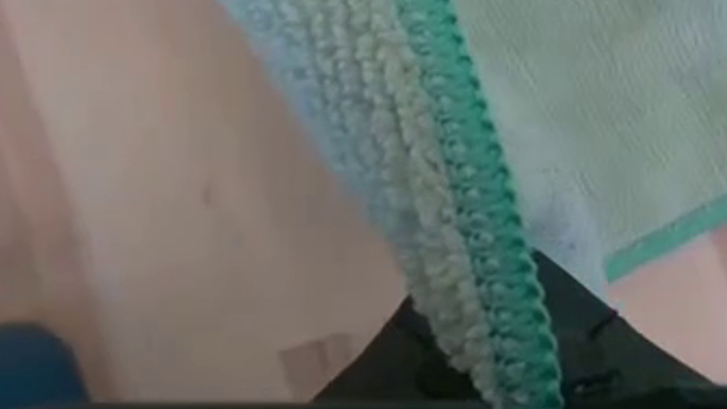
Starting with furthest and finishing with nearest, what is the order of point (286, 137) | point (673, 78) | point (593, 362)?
point (286, 137) → point (673, 78) → point (593, 362)

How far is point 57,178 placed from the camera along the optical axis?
9.00 inches

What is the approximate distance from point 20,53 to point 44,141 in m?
0.030

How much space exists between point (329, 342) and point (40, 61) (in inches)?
5.07

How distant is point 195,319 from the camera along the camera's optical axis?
223 millimetres

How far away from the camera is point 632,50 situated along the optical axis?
0.191m

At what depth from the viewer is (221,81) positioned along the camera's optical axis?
0.712ft

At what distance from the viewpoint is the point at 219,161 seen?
21.9cm

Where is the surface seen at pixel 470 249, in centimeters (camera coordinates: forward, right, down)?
(8.2, 1.3, 0.5)

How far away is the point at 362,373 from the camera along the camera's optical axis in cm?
6.7

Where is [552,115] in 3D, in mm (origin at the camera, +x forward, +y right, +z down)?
(196, 54, -25)

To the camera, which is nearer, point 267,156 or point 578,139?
point 578,139

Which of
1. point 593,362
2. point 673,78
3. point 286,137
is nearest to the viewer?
point 593,362

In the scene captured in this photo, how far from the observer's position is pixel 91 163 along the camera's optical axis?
0.226 metres

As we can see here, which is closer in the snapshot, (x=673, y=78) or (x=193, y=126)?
(x=673, y=78)

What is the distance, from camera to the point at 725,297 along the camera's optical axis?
0.195 m

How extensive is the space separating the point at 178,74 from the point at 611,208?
0.137m

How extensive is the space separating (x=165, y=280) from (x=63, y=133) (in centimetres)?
5.8

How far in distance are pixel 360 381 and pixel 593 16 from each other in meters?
0.159

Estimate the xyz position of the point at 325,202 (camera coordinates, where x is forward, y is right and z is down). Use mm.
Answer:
(213, -11, -1)

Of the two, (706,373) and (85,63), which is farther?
(85,63)

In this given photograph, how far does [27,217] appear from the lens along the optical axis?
0.231m
